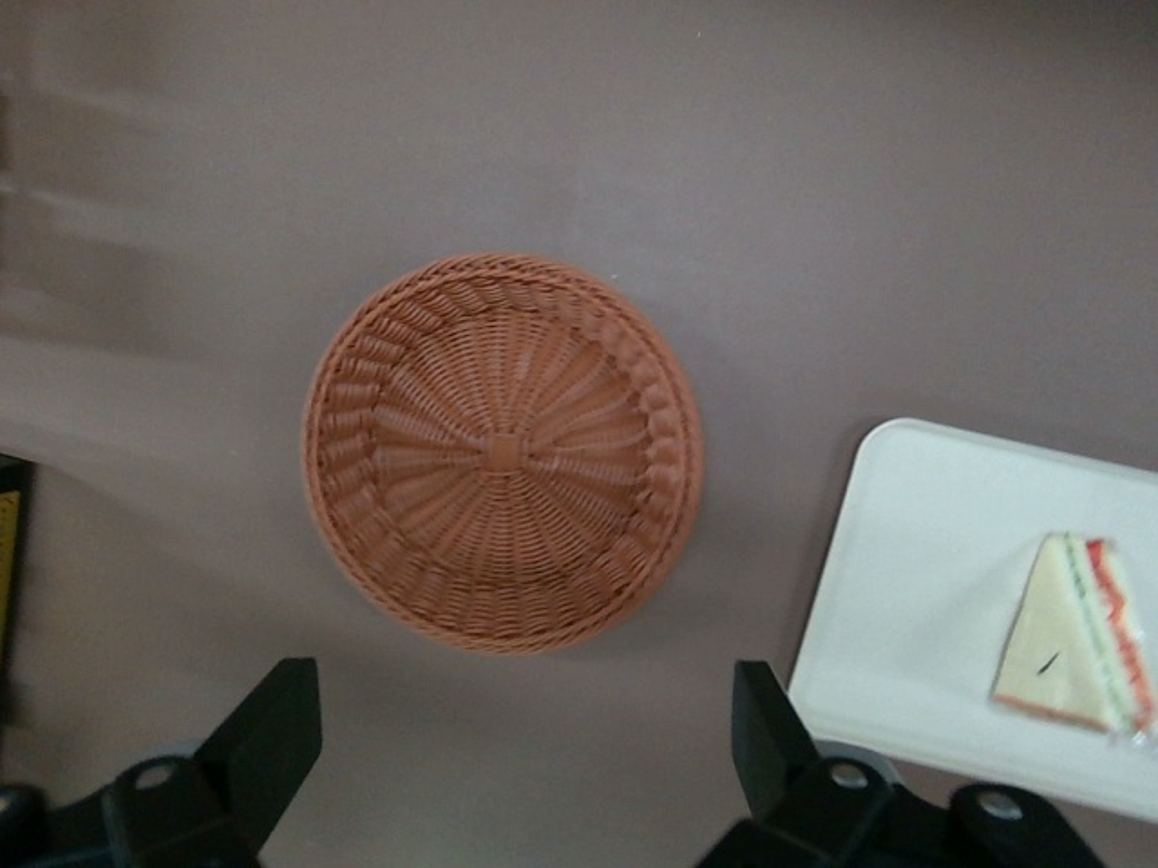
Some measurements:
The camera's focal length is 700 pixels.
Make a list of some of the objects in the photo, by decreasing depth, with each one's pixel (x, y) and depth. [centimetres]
black and yellow box: [15, 474], 57.9 cm
brown wicker basket: [502, 452], 54.9 cm
white tray: [939, 528], 54.3 cm

